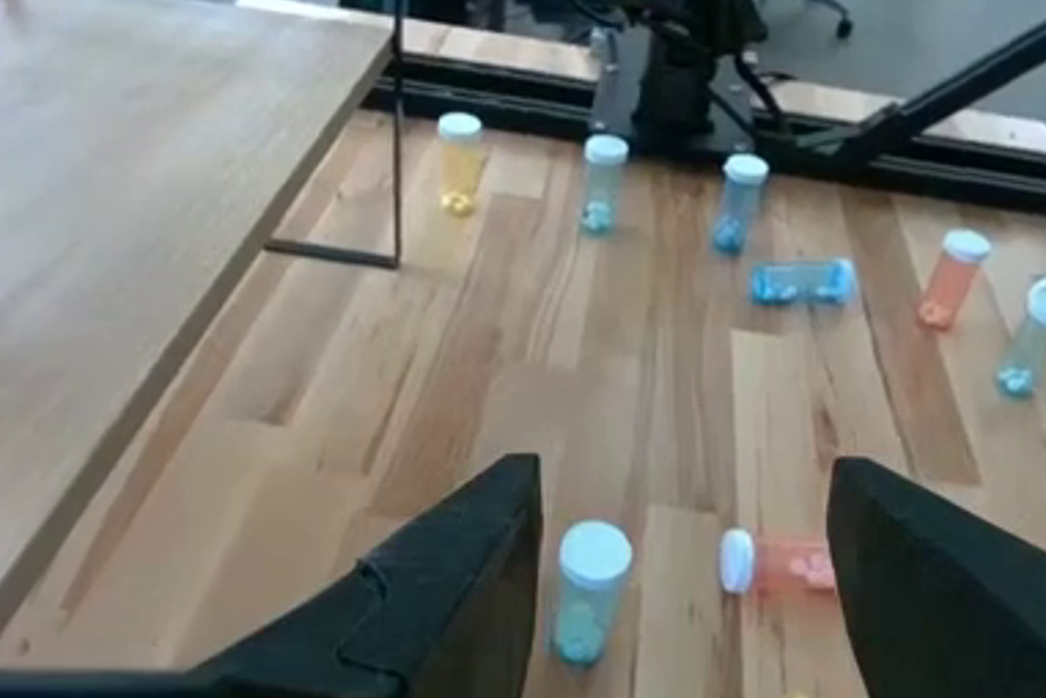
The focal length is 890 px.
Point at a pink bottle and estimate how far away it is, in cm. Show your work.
Pixel: (965, 243)
Opposite edges: (928, 322), (973, 231)
Size in pixels = √((973 - 928)² + (322 - 231)²) = 102 px
Real size ≈ 6.3 cm
Distance = focal length · real size / size in pixels = 890 · 6.3 / 102 = 55.0 cm
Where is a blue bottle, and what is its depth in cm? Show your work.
Pixel: (745, 169)
Opposite edges: (728, 254), (749, 155)
Size in pixels = √((749 - 728)² + (254 - 155)²) = 101 px
Real size ≈ 6.7 cm
Distance = focal length · real size / size in pixels = 890 · 6.7 / 101 = 59.0 cm
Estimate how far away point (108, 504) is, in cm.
38.4
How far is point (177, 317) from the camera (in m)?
0.269
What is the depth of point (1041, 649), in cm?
6.4
